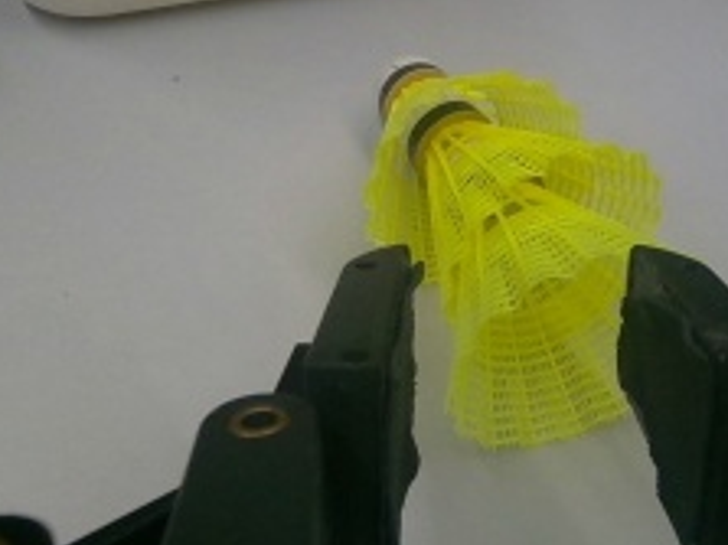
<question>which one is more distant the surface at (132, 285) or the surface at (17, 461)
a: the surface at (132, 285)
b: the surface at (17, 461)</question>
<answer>a</answer>
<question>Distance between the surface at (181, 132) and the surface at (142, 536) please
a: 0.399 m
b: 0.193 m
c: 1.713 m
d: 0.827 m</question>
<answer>b</answer>
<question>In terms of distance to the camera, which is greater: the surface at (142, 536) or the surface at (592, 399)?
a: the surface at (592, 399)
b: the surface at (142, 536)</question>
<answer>a</answer>
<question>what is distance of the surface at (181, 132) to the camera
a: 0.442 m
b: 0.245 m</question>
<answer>b</answer>
